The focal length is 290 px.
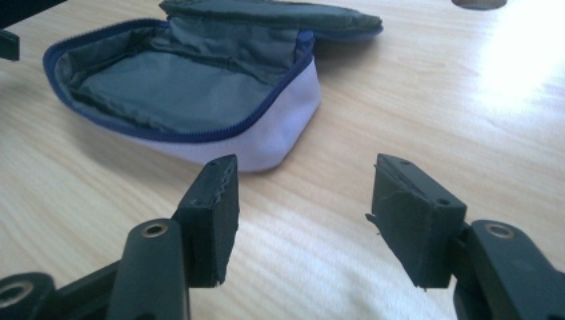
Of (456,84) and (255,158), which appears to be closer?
(255,158)

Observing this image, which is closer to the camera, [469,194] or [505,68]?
[469,194]

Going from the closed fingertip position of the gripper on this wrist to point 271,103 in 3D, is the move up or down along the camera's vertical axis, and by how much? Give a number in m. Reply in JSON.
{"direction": "up", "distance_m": 0.041}

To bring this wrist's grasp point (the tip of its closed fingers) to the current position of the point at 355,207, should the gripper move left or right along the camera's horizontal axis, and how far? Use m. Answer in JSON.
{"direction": "right", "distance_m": 0.032}

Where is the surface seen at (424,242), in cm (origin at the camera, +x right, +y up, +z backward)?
(3.6, -2.1, -7.3)

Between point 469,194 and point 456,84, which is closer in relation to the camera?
point 469,194

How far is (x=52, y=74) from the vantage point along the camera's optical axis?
218 millimetres

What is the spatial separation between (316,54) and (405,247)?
0.224 m

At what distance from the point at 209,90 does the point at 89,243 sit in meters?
0.138

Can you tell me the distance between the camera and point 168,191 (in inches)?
7.29

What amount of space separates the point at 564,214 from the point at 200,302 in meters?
0.187

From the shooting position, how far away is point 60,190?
19.7 centimetres

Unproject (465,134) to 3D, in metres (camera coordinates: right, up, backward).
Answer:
(0.119, 0.017, -0.186)

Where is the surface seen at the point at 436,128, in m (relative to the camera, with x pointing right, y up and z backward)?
(0.103, 0.021, -0.191)

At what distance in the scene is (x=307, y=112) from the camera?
0.647 ft

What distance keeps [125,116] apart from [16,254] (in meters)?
0.106

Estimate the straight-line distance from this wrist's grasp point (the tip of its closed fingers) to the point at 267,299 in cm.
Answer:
6.4

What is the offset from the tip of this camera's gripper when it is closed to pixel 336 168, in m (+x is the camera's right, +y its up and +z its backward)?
(0.025, 0.003, -0.068)

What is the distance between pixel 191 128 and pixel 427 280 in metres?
0.167

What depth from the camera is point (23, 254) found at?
0.169 metres

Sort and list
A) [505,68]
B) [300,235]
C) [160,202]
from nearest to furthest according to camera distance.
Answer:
1. [300,235]
2. [160,202]
3. [505,68]

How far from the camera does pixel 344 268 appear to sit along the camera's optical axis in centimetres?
14.1

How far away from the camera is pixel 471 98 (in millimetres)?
206

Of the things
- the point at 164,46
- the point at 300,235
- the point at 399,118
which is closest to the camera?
the point at 300,235

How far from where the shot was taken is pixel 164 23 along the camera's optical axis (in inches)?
11.49

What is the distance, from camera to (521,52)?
233 mm

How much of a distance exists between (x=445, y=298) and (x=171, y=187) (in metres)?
0.162
